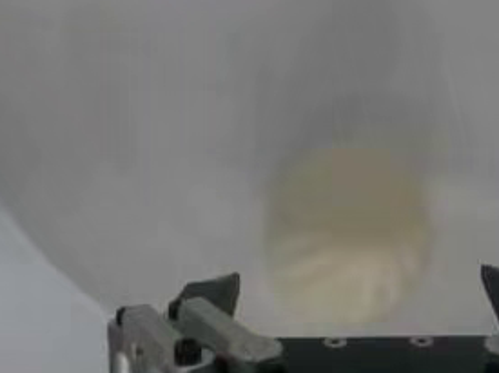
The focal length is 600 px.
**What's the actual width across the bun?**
8.3 cm.

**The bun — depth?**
28.8 cm.

